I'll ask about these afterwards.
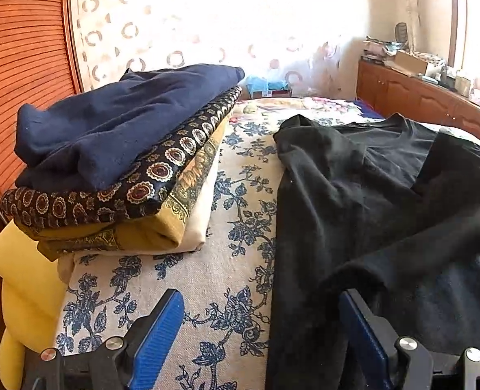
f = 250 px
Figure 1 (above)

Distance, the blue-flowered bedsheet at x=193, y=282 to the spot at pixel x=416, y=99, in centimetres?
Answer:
180.4
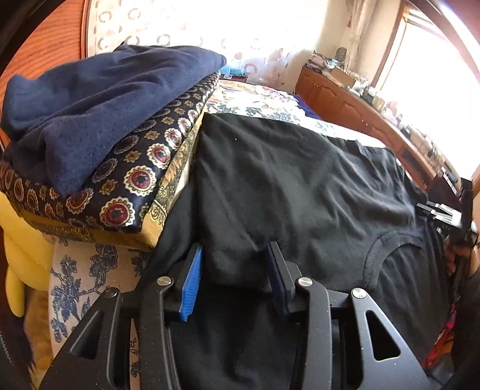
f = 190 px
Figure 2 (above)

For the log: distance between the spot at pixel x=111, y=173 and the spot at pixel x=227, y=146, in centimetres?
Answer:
11.4
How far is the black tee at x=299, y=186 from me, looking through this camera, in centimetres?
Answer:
16.4
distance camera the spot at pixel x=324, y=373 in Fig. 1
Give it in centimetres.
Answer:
8.9
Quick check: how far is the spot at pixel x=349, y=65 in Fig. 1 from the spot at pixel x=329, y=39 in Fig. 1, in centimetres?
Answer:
30.9
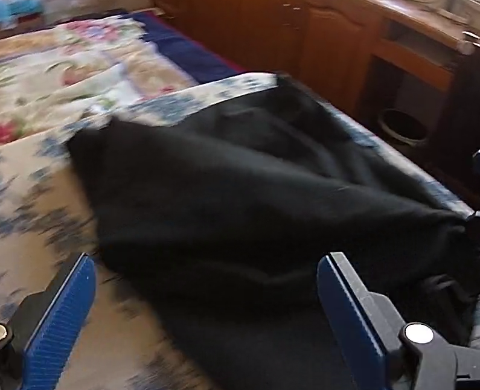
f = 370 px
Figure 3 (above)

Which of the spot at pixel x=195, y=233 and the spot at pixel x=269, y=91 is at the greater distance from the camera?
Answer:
spot at pixel x=269, y=91
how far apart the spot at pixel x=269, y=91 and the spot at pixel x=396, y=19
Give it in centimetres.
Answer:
94.4
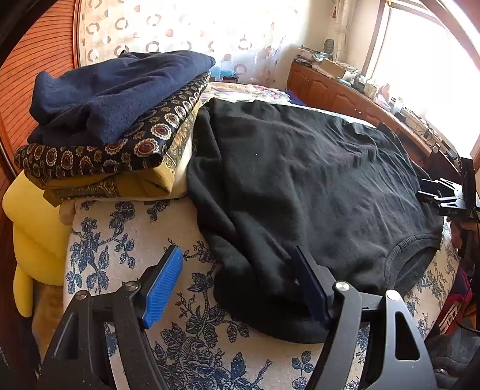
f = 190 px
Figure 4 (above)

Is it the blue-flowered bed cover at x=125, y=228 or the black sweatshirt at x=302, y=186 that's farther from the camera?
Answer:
black sweatshirt
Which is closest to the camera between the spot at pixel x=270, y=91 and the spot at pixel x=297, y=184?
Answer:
spot at pixel x=297, y=184
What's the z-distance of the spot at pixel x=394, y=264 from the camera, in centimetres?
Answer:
13.0
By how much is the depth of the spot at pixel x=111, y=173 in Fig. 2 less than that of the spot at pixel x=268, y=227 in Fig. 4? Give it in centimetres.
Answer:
6.4
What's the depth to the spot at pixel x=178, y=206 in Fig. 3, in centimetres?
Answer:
22.9
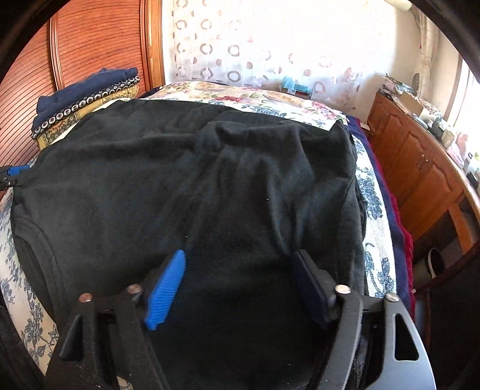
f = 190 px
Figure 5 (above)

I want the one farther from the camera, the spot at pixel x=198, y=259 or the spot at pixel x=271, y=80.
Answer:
spot at pixel x=271, y=80
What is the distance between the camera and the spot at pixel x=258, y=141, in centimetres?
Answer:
19.4
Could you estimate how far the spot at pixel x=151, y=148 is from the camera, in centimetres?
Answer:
20.2
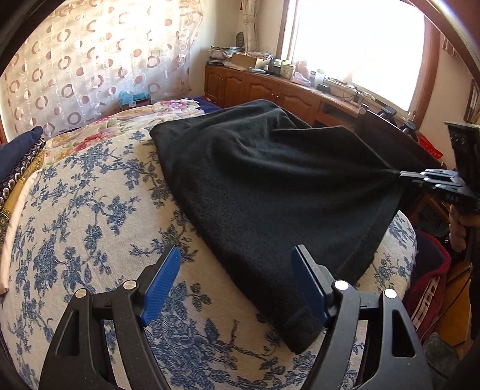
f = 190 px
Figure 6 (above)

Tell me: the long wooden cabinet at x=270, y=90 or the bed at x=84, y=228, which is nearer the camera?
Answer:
bed
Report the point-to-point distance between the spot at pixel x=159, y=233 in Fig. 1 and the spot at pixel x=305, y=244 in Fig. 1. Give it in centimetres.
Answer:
9.3
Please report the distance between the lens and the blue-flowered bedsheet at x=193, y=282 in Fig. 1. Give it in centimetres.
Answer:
14.9
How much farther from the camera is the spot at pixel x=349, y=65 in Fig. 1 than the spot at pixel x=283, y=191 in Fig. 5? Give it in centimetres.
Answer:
166.6
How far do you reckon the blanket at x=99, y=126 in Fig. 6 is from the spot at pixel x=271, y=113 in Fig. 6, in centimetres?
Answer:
110.8
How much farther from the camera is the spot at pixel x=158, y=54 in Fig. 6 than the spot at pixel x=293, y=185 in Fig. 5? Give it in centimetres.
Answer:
110.6
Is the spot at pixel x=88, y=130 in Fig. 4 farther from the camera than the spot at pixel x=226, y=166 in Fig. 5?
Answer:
no
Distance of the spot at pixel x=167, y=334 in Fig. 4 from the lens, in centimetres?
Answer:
8.5
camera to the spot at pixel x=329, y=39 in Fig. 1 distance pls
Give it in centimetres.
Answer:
166.4
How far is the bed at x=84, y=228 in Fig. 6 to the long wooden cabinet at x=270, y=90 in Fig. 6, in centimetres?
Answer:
148.8
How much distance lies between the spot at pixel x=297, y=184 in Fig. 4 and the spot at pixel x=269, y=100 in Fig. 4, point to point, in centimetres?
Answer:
110.4
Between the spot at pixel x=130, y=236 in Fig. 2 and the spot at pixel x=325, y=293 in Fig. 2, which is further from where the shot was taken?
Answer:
spot at pixel x=130, y=236 in Fig. 2
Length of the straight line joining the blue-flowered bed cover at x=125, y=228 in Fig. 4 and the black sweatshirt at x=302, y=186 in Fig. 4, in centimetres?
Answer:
16.0
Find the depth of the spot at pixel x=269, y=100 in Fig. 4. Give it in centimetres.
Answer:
109.3
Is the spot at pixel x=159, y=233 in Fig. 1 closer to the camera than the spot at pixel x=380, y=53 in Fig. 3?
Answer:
yes
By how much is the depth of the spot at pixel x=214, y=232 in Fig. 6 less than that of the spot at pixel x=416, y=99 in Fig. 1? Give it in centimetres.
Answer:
114.0
